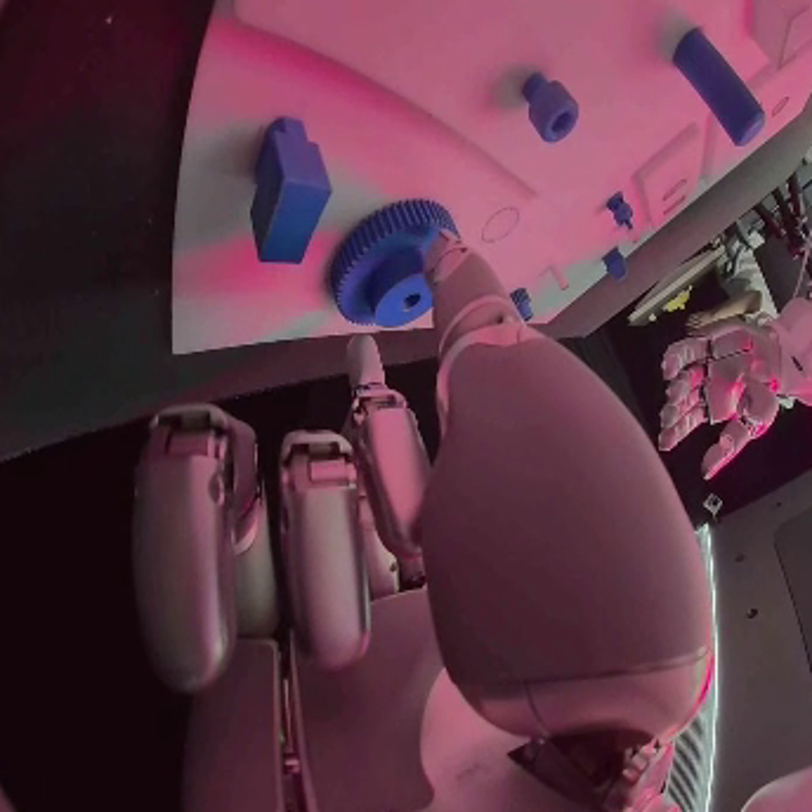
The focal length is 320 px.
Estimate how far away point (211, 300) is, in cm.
9.9
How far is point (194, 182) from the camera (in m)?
0.060
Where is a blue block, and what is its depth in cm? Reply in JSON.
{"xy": [289, 190], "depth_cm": 5.8}
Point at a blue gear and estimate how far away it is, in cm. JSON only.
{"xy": [390, 260], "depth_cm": 12.0}
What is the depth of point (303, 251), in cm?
7.4
